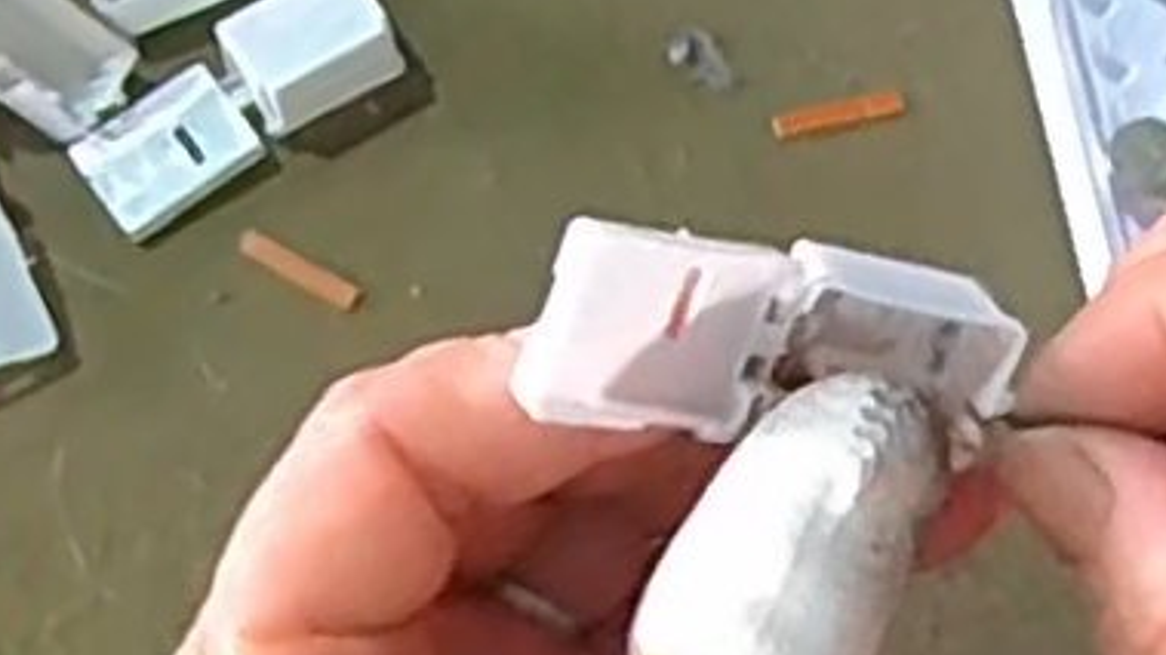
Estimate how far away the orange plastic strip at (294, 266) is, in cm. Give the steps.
Endpoints: (239, 239), (359, 304)
True size ≈ 2.2 cm
Size in pixels = √((359 − 239)² + (304 − 239)²) = 136 px
Focal length ≈ 1910 px
Distance from the camera = focal length × true size ÷ size in pixels = 1910 × 2.2 ÷ 136 = 30.9 cm
